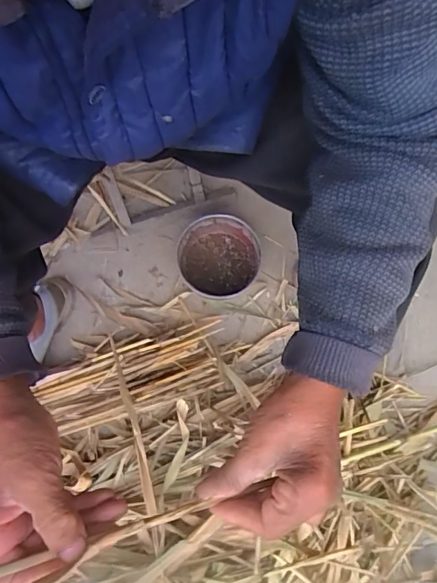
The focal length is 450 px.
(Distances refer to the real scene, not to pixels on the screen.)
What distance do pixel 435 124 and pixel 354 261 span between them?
11.6cm

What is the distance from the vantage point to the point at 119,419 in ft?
2.73

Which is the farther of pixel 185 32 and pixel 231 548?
pixel 231 548

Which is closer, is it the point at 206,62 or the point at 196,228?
the point at 206,62

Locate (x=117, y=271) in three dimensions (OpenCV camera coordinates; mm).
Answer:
(-203, -40, 898)

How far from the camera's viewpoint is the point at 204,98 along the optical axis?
0.33m

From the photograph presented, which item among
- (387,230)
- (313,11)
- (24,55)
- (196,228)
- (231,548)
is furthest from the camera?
(196,228)

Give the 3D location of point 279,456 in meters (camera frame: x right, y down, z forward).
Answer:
(0.043, 0.116, 0.314)

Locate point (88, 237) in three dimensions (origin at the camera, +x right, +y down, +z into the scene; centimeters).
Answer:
(-27.0, -11.2, 92.4)

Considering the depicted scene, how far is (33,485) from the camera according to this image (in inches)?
10.88

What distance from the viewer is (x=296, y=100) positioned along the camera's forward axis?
453 mm

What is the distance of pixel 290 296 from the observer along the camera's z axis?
895 millimetres

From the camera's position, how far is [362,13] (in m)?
0.27

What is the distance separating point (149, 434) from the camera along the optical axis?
0.78m

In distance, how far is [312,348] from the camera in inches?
12.97

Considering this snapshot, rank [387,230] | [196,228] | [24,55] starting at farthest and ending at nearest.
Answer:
1. [196,228]
2. [387,230]
3. [24,55]

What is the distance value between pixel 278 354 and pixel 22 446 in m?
0.64

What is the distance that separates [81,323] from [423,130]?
0.70 metres

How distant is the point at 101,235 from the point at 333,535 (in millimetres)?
670

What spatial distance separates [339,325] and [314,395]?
2.09 inches

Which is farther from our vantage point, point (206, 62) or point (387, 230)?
point (387, 230)

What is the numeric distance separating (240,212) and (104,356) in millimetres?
400

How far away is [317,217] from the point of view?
0.37m
